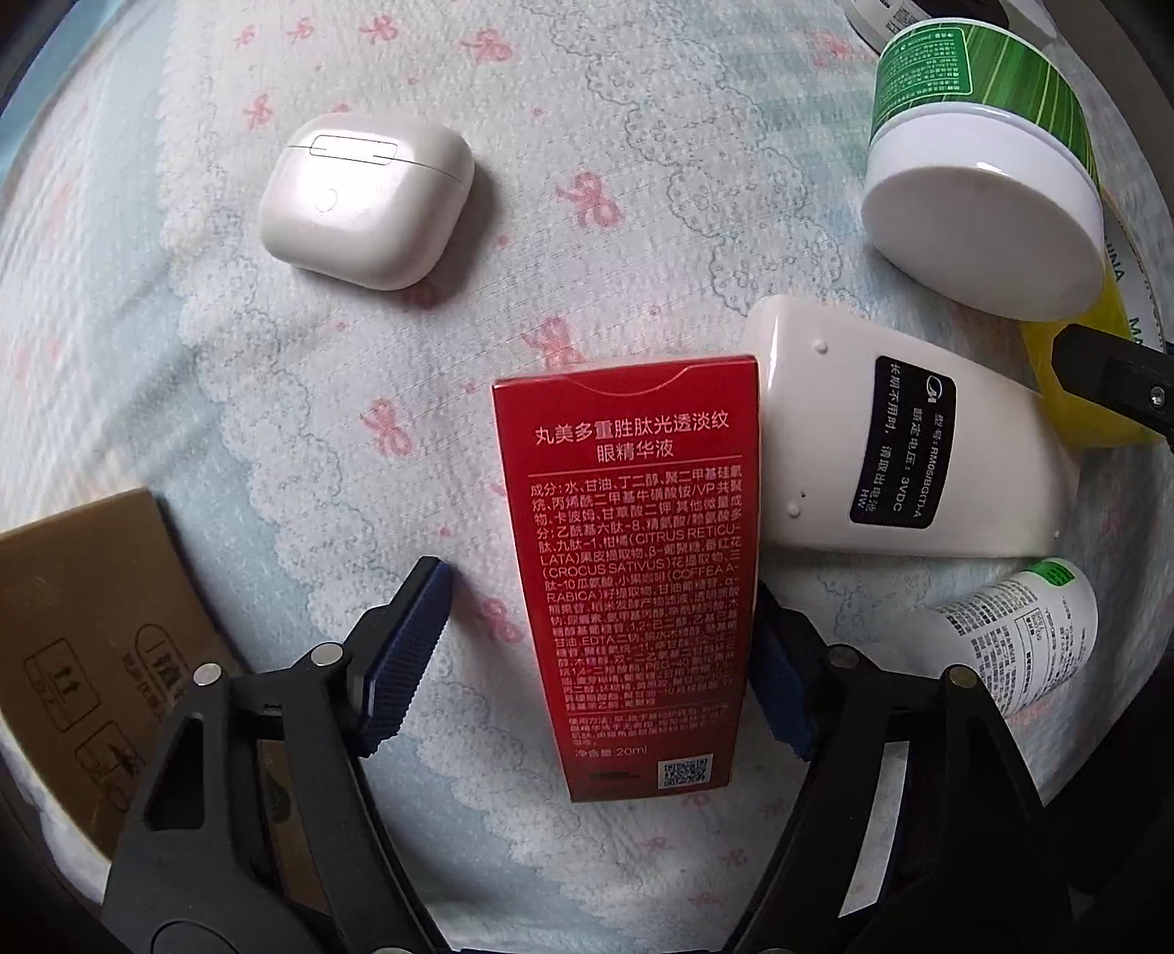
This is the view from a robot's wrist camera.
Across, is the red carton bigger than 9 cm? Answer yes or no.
No.
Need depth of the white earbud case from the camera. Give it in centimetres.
Approx. 8.0 cm.
